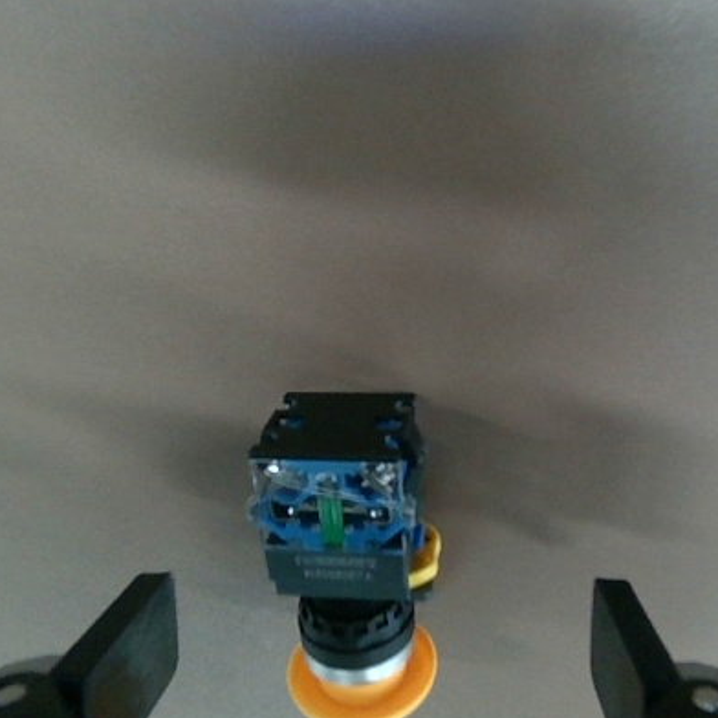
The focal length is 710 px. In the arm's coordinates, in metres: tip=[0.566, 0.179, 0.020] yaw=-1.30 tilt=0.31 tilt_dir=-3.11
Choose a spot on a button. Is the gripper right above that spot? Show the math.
Button: pixel (345, 581)
Spot straight below the gripper: (390, 594)
Error right in the image ≈ -0.010 m
Error up in the image ≈ 0.005 m
Image right, in the arm's axes = (cos(yaw), sin(yaw)) = (cos(-1.30), sin(-1.30)) = (0.267, -0.964)
Image up, in the arm's axes = (-sin(yaw), cos(yaw)) = (0.964, 0.267)
Move = error right × image right + error up × image up = -0.010 × (0.267, -0.964) + 0.005 × (0.964, 0.267) = (0.002, 0.011) m
Goal = tip + move = (0.566, 0.179) + (0.002, 0.011) = (0.568, 0.190) m
Distance to move = √(0.002² + 0.011²) = 0.011 m
Lined up (within 0.02 m)? 0.011 < 0.02, so yes
